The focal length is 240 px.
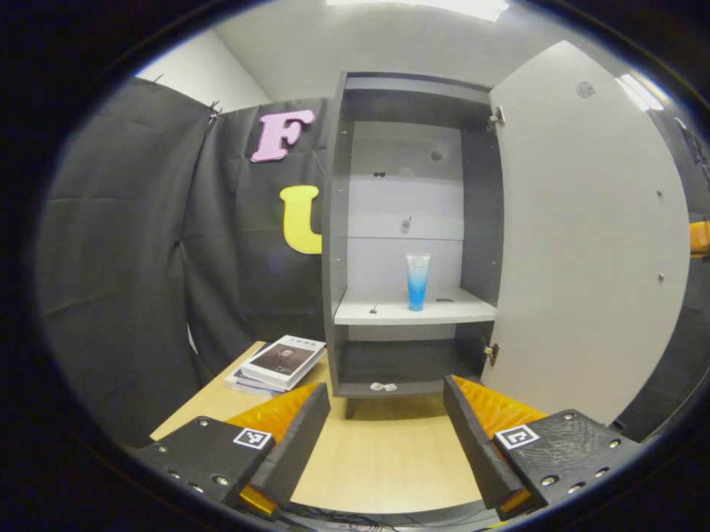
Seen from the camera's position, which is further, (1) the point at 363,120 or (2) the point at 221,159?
(2) the point at 221,159

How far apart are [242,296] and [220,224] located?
426 millimetres

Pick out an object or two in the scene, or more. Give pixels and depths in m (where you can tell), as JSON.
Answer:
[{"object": "table", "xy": [387, 462]}, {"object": "cabinet door", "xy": [583, 244], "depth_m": 0.217}, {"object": "blue tube", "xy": [418, 281], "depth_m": 0.545}]

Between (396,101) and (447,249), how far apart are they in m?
0.593

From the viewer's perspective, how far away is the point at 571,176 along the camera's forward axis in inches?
8.67

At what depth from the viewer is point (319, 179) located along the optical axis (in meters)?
1.049

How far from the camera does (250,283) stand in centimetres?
106.7

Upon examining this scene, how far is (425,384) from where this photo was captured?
1.697ft

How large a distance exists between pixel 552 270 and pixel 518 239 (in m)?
0.132

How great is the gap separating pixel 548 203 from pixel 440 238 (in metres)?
0.496

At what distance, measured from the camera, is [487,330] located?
53.1 cm

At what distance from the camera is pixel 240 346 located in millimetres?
1090

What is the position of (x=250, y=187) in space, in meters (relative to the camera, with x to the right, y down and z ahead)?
(-0.538, -0.445, 1.052)

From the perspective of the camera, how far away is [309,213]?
1.039 metres

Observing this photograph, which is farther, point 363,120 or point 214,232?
point 214,232

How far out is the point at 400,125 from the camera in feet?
2.418

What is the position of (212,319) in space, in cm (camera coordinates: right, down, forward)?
(-76.0, 31.1, 105.7)

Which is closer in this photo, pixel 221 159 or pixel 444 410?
pixel 444 410
